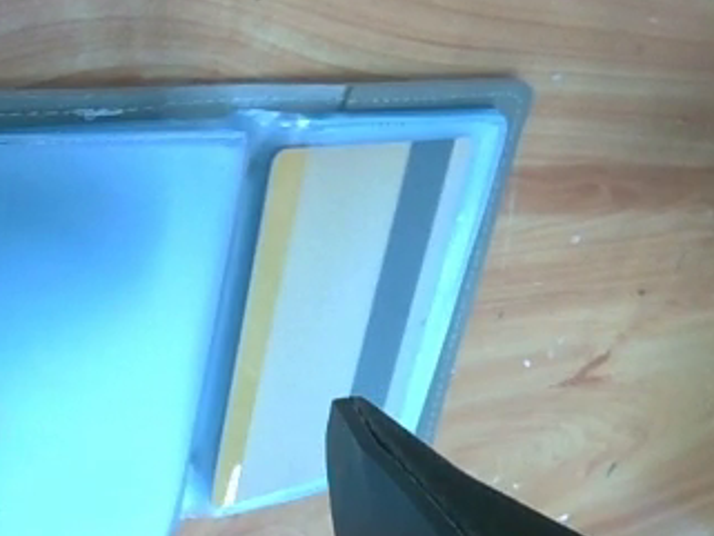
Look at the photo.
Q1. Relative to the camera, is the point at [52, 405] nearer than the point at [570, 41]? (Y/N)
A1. Y

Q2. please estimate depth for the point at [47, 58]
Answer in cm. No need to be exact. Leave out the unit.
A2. 15

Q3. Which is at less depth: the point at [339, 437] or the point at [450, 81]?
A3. point at [339, 437]

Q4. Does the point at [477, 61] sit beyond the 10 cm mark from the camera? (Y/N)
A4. Y

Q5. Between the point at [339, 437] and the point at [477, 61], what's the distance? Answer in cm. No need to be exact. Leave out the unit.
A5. 11

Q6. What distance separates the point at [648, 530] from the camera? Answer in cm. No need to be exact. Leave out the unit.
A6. 43

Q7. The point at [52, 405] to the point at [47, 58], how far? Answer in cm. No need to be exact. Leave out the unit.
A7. 6

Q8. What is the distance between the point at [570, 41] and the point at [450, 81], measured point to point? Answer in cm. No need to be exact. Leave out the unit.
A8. 4

